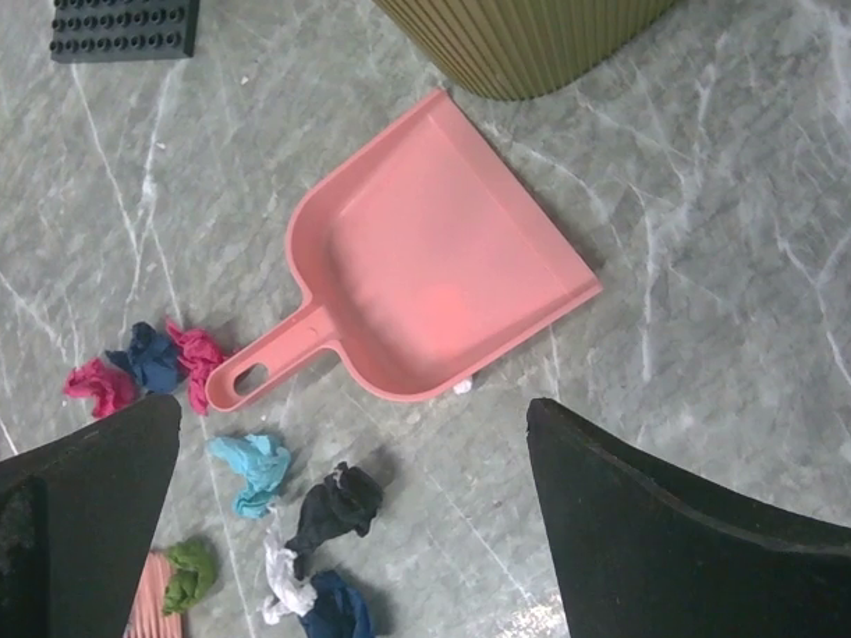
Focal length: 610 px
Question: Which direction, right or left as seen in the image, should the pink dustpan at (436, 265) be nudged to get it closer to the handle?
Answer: Left.

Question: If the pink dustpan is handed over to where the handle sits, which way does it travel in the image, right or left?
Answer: Left.

